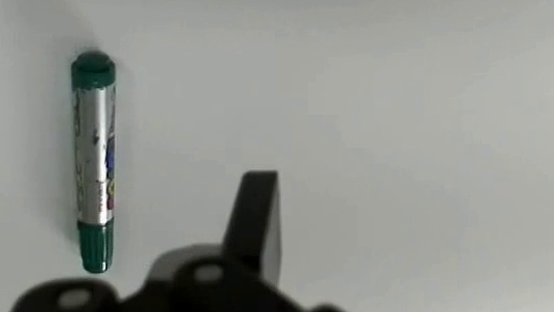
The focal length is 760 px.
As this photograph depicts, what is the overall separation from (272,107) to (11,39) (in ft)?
0.418

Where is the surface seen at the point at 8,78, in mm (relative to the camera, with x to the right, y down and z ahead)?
(-128, -38, 375)

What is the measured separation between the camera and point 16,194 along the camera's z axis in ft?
1.334

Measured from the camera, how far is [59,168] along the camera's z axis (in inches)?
15.78

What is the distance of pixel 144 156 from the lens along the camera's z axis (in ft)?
1.311

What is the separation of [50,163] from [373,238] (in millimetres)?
178

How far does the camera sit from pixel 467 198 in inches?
16.60

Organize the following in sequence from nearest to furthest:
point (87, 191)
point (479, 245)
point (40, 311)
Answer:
point (40, 311) < point (87, 191) < point (479, 245)

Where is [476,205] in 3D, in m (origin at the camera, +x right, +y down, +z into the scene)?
(0.114, 0.028, 0.424)

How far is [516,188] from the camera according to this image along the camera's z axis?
0.419 m

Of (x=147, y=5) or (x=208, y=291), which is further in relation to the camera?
(x=147, y=5)

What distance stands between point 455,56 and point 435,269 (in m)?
0.136

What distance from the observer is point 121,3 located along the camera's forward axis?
35.9cm

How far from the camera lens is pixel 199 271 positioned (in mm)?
117

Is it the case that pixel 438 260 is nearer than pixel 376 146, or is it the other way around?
pixel 376 146

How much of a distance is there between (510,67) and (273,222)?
27.4 cm

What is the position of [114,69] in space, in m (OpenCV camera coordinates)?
(-0.077, -0.042, 0.369)

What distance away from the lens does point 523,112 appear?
395mm

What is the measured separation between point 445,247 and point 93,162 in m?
0.202

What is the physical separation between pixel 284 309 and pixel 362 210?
0.317 m

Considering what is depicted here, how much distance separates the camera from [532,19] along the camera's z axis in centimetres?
36.9

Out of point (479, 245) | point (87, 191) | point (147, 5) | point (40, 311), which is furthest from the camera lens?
point (479, 245)
